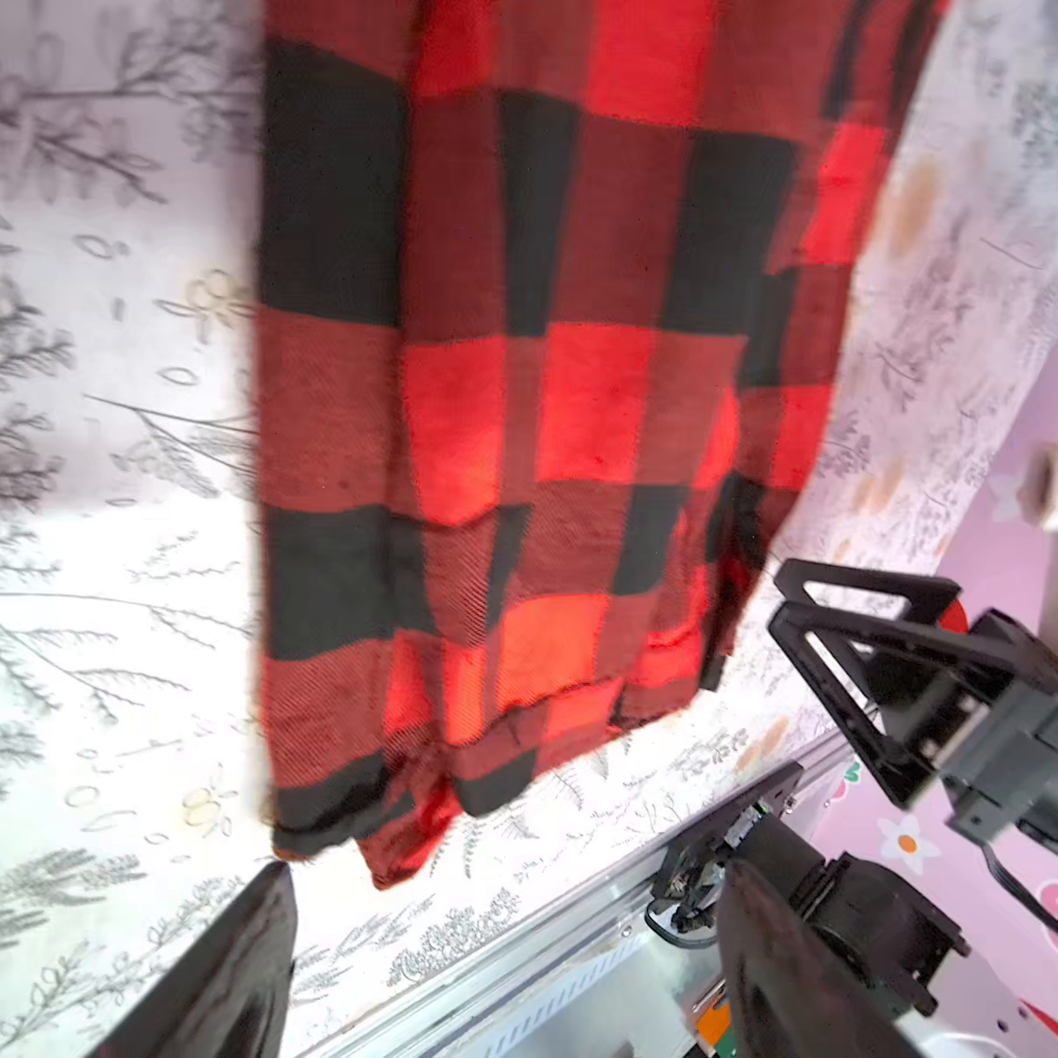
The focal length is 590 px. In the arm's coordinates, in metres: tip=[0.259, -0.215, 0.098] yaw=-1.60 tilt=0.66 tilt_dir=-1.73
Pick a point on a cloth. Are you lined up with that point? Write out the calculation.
Cloth: at (573, 189)
Where the gripper would land if lowered vertically: (307, 624)
Offset right in the picture ≈ 0.069 m
Offset up in the picture ≈ 0.088 m
Picture right, in the arm's axes = (cos(yaw), sin(yaw)) = (cos(-1.60), sin(-1.60)) = (-0.029, -1.000)
Picture up, in the arm's axes = (-sin(yaw), cos(yaw)) = (1.000, -0.029)
Move = offset right × picture right + offset up × picture up = 0.069 × (-0.029, -1.000) + 0.088 × (1.000, -0.029) = (0.086, -0.072) m
Goal = tip + move = (0.259, -0.215) + (0.086, -0.072) = (0.345, -0.287) m
Distance to move = √(0.086² + (-0.072)²) = 0.112 m
Lined up (within 0.02 m)? 0.112 ≥ 0.02, so no
